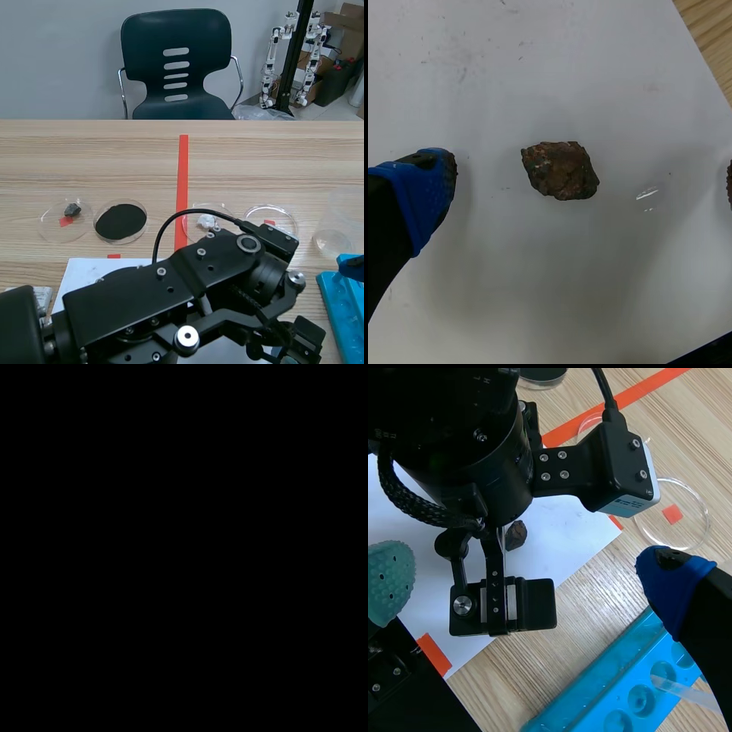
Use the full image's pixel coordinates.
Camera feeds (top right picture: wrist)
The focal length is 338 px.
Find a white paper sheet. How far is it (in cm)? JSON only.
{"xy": [545, 39], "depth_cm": 10.7}
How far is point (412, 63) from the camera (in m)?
0.110
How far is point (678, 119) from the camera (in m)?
0.117
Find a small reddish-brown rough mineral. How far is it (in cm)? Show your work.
Location: (558, 170)
Edge pixels: (527, 172), (593, 170)
Span in the image = √((593 − 527)² + (172 − 170)²) = 66 px
Real span ≈ 2.2 cm
Depth = focal length × real span ÷ span in the image = 338 × 2.2 ÷ 66 = 11.3 cm
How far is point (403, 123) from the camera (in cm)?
11.8
